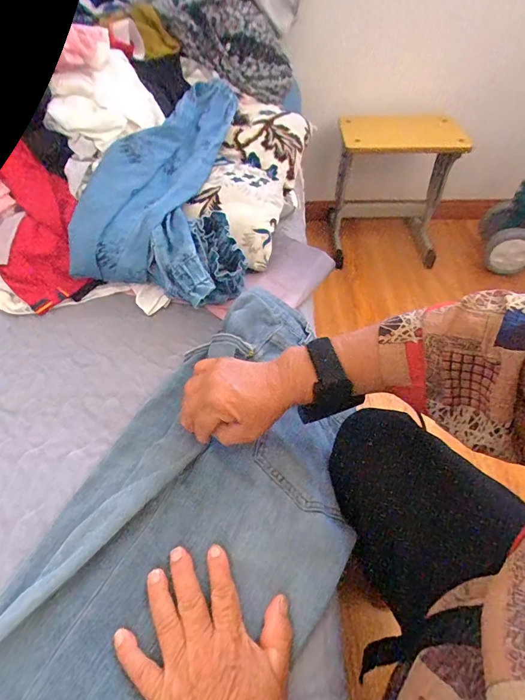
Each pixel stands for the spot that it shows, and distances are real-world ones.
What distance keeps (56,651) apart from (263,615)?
0.165 metres

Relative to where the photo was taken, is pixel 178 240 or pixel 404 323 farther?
pixel 178 240

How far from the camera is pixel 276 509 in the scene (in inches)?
14.60

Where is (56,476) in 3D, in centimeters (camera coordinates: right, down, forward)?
(-22.2, 13.6, 41.5)

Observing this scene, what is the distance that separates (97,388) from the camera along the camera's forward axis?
0.497 metres

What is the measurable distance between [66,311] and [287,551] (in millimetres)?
474

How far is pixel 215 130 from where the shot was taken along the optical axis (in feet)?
2.432

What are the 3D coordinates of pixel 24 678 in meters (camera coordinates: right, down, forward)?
(-0.181, 0.250, 0.292)

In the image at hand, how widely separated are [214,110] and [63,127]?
0.293 metres

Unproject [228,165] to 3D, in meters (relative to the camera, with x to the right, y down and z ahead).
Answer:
(-0.061, -0.334, 0.698)

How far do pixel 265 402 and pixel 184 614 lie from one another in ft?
0.607

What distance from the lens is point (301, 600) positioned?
34.5 centimetres

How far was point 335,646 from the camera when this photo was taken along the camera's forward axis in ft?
1.115

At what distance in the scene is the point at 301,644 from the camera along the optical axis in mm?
330

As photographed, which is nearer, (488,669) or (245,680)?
(488,669)

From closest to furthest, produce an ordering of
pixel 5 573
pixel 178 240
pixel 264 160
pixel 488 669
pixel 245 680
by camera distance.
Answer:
1. pixel 488 669
2. pixel 245 680
3. pixel 5 573
4. pixel 178 240
5. pixel 264 160

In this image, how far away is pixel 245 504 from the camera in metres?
0.372

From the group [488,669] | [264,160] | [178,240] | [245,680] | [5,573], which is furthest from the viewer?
[264,160]

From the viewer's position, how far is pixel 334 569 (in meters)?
0.363

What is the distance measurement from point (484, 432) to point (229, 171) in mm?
577

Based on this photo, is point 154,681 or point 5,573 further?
point 5,573

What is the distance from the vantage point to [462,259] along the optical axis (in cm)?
132.2

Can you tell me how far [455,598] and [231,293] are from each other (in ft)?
1.432
